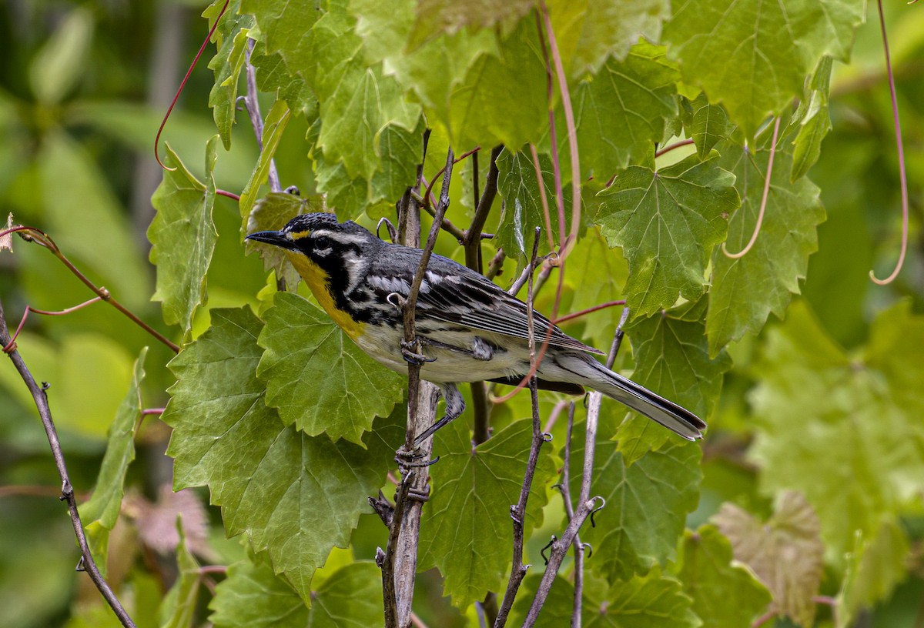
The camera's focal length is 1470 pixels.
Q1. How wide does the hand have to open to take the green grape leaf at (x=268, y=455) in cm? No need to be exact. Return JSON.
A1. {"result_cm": 6}

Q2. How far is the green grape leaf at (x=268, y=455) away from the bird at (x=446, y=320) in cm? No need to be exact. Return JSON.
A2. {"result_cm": 6}

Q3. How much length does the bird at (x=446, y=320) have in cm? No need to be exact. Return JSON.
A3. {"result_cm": 13}

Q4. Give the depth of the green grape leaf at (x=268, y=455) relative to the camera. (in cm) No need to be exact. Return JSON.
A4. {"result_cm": 36}

